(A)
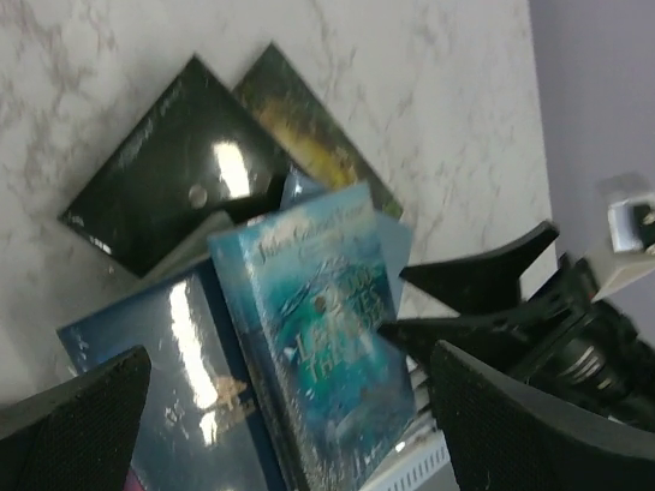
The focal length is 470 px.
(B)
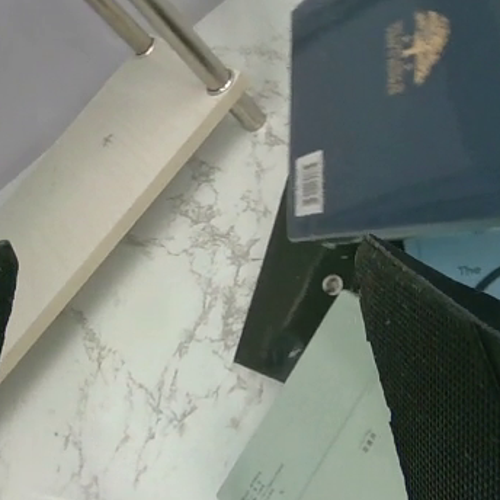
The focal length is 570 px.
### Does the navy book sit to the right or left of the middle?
right

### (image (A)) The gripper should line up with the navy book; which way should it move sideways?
left

